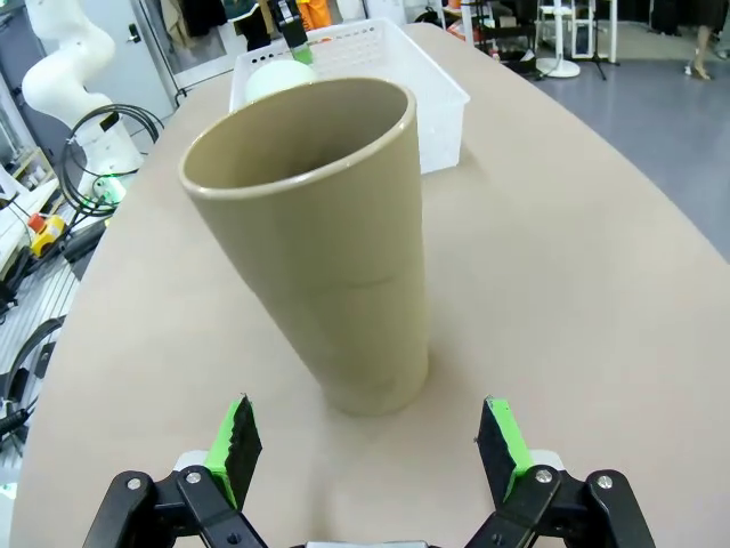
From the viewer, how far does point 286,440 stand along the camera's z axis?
0.740ft

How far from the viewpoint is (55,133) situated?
3.413 m

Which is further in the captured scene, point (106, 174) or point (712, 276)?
point (106, 174)

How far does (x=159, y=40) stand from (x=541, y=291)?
4.187 meters

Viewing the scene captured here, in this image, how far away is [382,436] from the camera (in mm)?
217

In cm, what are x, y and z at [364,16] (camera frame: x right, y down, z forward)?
(-2.1, -260.1, 338.2)

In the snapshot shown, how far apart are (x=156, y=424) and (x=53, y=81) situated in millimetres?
746

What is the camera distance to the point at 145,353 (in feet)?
0.971

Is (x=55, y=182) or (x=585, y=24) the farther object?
(x=585, y=24)

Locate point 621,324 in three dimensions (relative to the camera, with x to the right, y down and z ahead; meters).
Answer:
(0.161, 0.024, 0.227)

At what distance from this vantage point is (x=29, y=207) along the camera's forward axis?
88.3 centimetres

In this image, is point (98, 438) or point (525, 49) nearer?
point (98, 438)

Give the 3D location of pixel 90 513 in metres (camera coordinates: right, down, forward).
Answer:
(-0.188, 0.154, 0.206)

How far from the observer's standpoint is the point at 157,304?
0.332 metres

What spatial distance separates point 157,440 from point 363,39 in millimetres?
526

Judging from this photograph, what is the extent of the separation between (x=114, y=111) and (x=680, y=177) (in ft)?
7.334

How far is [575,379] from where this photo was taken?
21.2 cm

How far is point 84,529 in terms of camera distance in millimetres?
198

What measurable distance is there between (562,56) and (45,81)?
3.298 m

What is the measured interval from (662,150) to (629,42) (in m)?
2.201

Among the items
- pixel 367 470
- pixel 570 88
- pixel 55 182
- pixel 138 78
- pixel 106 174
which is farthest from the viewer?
pixel 138 78

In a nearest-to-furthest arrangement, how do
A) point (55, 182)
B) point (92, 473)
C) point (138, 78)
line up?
point (92, 473) < point (55, 182) < point (138, 78)

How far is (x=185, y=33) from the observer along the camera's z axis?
119.87 inches
